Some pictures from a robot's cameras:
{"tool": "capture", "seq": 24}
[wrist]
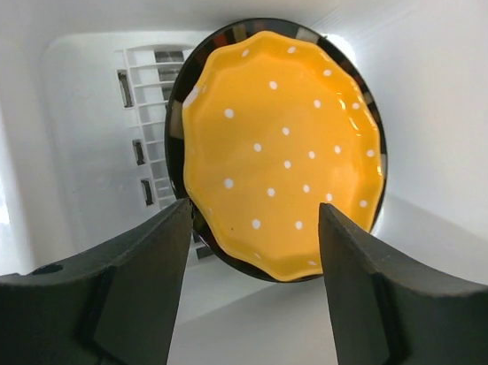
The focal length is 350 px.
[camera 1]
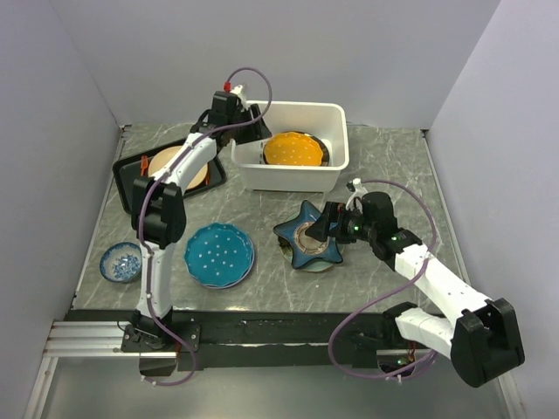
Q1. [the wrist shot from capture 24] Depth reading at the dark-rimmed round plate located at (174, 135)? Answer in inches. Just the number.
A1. 9.4

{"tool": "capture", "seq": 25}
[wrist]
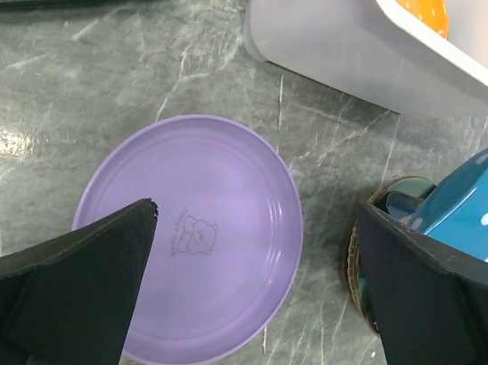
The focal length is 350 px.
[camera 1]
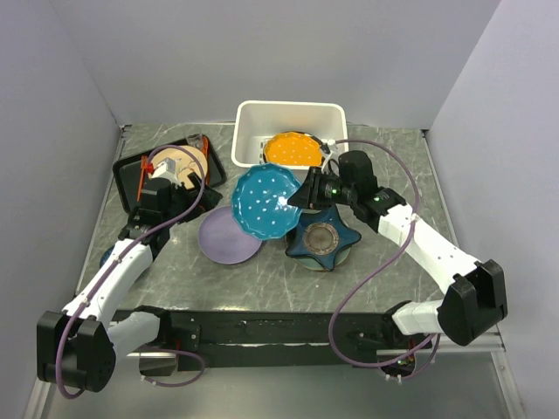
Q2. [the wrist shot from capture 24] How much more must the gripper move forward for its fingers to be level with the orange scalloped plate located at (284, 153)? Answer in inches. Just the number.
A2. 4.3

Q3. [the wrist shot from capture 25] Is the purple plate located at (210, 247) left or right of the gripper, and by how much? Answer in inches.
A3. left by 1.9

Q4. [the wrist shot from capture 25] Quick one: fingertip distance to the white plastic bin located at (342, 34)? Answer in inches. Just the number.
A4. 6.4

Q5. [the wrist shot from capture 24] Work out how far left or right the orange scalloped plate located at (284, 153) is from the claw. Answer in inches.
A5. right by 0.7

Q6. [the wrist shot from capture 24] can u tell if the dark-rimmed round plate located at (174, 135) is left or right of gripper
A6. left

